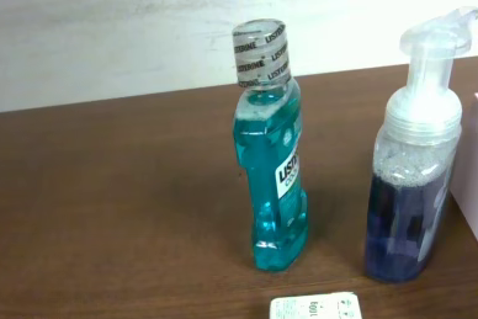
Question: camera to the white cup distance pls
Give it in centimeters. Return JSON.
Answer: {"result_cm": null}

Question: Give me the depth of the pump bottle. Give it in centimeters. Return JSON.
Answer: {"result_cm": 23.1}

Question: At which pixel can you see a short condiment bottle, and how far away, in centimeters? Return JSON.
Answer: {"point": null, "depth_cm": null}

